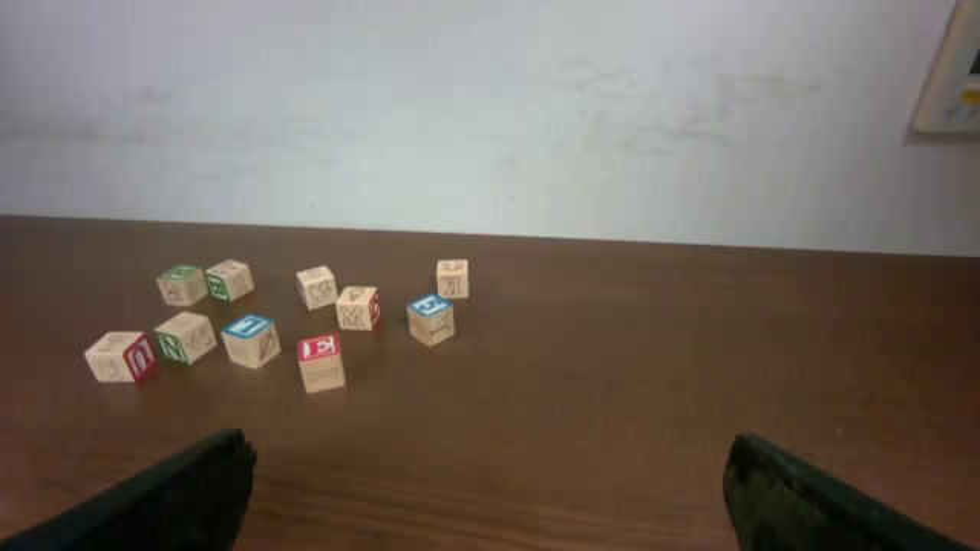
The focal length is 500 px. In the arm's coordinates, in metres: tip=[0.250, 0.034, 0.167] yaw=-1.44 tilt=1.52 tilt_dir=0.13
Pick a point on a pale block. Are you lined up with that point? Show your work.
Pale block: at (250, 337)
Spot straight below the gripper: below the image
Error right in the image ≈ -0.194 m
Error up in the image ≈ 0.259 m
Image right, in the arm's axes = (cos(yaw), sin(yaw)) = (cos(-1.44), sin(-1.44)) = (0.130, -0.991)
Image up, in the arm's axes = (-sin(yaw), cos(yaw)) = (0.991, 0.130)
Move = error right × image right + error up × image up = -0.194 × (0.130, -0.991) + 0.259 × (0.991, 0.130) = (0.231, 0.226) m
Target = tip + move = (0.250, 0.034) + (0.231, 0.226) = (0.481, 0.260) m
Distance to move = √(0.231² + 0.226²) = 0.323 m
Lined up (within 0.02 m)? 0.323 ≥ 0.02, so no
